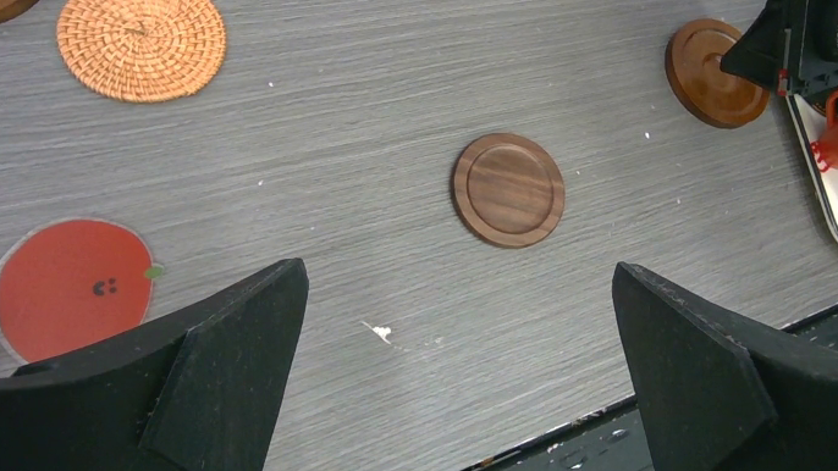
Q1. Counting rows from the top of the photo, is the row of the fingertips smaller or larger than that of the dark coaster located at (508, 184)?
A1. larger

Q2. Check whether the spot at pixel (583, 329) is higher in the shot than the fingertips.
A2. no

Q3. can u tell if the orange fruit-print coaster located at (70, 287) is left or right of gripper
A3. left

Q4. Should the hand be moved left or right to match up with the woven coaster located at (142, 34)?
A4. left

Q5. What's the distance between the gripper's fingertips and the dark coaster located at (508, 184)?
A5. 25.2 cm

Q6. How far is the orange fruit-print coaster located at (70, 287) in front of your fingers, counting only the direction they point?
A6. 7.6 cm

